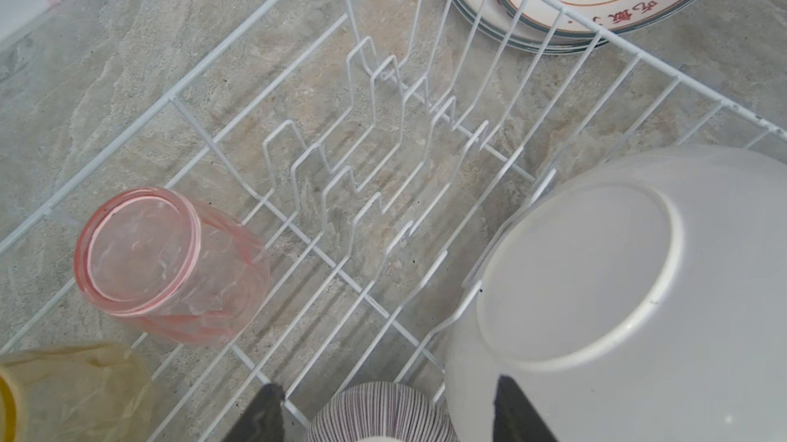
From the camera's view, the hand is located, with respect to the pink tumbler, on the right.
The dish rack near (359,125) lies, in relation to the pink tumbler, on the right side of it in the image.
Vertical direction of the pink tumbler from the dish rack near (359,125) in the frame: down
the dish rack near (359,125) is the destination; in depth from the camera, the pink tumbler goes farther
